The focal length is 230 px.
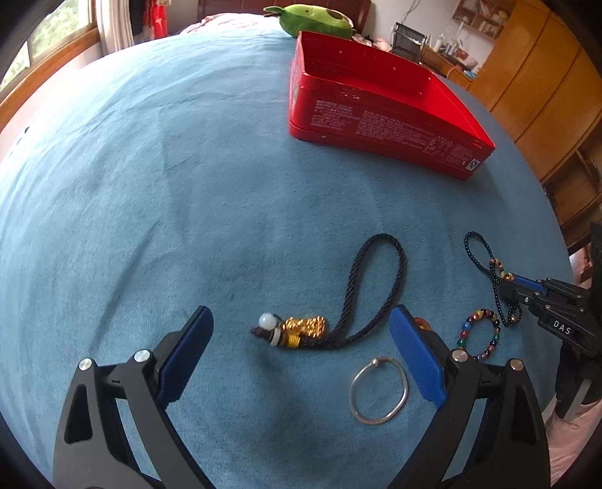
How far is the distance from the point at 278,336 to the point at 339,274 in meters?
0.060

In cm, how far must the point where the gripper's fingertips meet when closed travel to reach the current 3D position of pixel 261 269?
3.7

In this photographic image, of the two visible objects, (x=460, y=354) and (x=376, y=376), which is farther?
(x=376, y=376)

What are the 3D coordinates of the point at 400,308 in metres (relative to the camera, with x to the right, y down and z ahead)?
(0.049, 0.031, 0.105)

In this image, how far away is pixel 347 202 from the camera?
18.5 cm

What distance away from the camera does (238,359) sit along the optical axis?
122 mm

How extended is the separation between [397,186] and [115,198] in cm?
25.9

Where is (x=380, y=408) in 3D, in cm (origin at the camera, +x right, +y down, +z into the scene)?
(5.3, 10.9, 12.2)

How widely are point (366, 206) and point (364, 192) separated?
0.61 inches

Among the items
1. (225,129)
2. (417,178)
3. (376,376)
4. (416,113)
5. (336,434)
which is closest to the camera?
(336,434)

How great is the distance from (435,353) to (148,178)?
223 mm

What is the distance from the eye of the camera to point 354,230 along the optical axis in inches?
6.87

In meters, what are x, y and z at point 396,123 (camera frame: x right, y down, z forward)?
(0.090, -0.118, 0.185)

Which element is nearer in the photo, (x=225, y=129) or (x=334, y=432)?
(x=334, y=432)

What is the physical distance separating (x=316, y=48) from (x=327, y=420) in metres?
0.458

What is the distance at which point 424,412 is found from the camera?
0.123 m

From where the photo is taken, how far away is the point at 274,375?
4.82 inches

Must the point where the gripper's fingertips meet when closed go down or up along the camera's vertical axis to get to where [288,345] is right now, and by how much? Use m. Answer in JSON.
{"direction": "down", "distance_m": 0.023}

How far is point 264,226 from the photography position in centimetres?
16.1

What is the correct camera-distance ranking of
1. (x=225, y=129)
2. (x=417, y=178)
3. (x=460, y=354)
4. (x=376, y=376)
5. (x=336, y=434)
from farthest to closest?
(x=417, y=178), (x=225, y=129), (x=376, y=376), (x=336, y=434), (x=460, y=354)

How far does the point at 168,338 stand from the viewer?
0.077 m

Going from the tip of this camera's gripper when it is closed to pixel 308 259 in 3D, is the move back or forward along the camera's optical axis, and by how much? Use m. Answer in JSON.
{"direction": "forward", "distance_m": 0.027}

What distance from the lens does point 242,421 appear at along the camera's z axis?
0.346ft

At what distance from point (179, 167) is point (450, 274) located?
0.841ft

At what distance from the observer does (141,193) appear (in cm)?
15.1

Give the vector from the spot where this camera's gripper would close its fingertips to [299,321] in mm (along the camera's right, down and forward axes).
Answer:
(-1, 12, 8)

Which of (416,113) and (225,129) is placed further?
(225,129)
